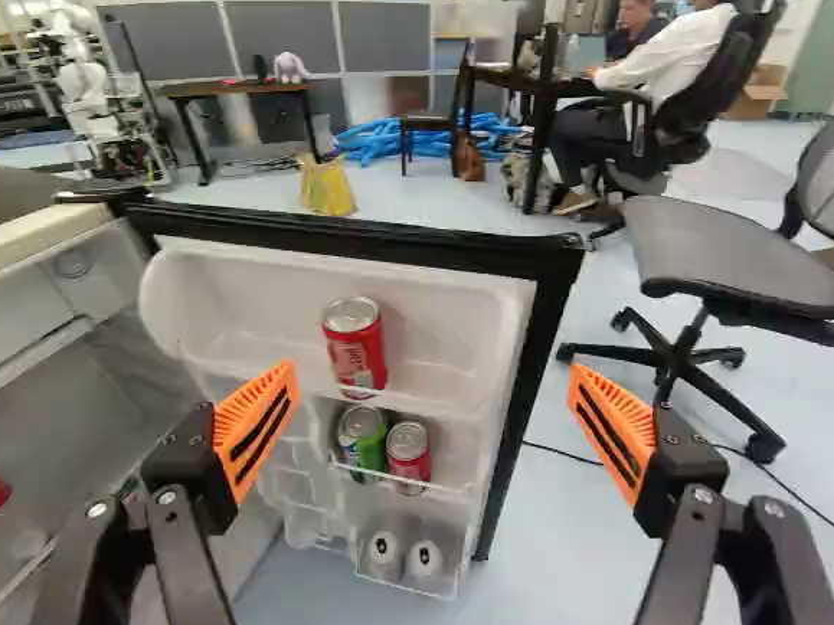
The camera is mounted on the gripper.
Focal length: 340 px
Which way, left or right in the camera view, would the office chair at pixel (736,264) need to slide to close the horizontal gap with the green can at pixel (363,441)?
left
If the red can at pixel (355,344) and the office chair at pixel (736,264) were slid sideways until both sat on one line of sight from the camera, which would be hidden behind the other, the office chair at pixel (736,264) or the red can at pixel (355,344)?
the office chair
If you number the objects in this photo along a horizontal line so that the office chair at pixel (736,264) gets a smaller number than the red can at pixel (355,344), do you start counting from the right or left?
right
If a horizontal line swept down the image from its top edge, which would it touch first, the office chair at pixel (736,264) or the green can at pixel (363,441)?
the office chair
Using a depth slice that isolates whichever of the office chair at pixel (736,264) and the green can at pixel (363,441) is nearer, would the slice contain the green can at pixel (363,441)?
yes
